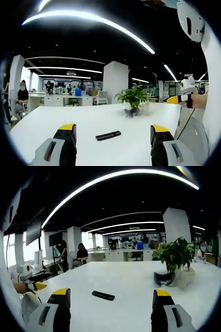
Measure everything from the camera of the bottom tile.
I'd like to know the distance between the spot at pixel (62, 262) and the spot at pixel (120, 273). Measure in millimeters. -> 2053 mm.
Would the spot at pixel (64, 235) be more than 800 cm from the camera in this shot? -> Nope.
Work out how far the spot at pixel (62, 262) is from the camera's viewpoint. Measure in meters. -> 1.941 m.
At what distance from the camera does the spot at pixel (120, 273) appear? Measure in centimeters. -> 72.5 cm.
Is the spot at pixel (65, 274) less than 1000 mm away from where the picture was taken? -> Yep.
